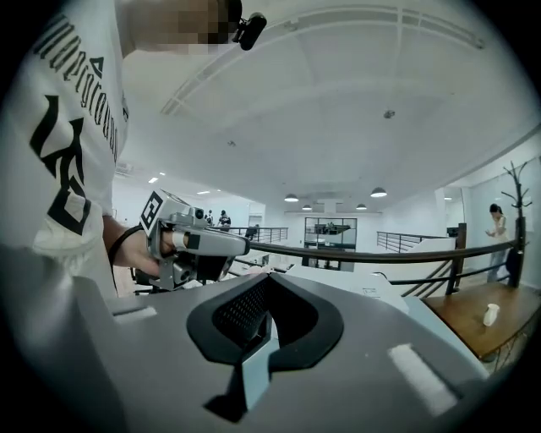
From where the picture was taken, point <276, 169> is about 16.5 feet away.
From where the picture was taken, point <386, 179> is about 14.5 feet away.
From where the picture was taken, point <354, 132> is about 8.7 feet away.
